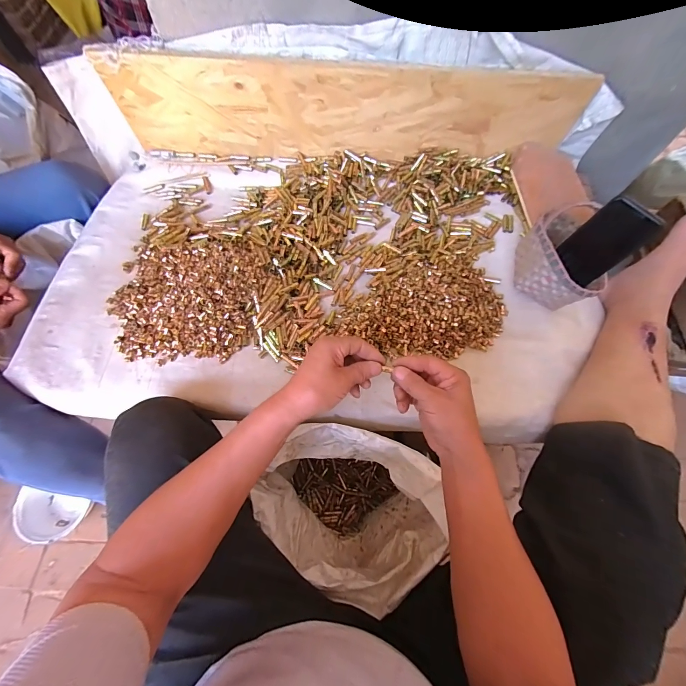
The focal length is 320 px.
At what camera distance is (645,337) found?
493 millimetres

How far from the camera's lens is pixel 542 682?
27.9 centimetres

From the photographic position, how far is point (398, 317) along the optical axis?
1.792 ft

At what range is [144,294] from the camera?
1.845 ft

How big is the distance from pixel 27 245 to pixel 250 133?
0.511 m

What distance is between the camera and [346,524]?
720 millimetres

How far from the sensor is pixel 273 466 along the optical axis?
460 millimetres

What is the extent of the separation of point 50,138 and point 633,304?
1.377 meters

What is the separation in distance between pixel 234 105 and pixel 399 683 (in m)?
0.885

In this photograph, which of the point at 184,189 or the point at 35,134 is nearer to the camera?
the point at 184,189

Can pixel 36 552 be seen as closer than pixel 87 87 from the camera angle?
No

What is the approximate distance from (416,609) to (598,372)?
44.2 cm

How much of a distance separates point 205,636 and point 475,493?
342mm

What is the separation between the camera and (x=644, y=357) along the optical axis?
0.476 m

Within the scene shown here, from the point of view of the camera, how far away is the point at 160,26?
560mm

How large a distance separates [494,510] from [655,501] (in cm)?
17.9

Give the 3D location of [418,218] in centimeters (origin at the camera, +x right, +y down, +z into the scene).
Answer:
(15.7, -25.8, 65.9)

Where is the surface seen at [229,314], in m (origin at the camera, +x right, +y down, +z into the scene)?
(-0.190, -0.047, 0.533)

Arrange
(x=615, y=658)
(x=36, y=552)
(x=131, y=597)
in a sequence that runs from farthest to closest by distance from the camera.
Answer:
(x=36, y=552) > (x=615, y=658) > (x=131, y=597)

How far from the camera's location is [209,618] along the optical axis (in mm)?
360

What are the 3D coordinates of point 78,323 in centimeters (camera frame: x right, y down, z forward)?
(-45.8, -3.4, 55.1)

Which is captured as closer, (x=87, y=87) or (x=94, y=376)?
(x=94, y=376)

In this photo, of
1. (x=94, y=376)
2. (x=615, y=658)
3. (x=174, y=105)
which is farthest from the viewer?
(x=174, y=105)
